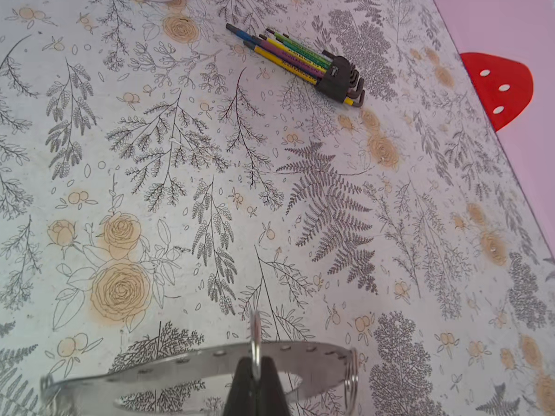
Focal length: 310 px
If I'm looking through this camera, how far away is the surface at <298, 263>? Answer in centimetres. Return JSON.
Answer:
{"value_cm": 28.3}
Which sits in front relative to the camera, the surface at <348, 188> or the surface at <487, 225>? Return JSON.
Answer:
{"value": "surface at <348, 188>"}
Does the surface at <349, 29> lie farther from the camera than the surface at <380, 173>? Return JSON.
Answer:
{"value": true}
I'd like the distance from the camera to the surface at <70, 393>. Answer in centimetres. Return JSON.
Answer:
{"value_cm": 18.3}
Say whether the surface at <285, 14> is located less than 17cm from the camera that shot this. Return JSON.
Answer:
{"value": false}
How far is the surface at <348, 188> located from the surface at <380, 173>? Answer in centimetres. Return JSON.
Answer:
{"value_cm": 5.4}
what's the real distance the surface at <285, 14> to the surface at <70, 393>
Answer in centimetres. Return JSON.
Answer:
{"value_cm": 43.5}
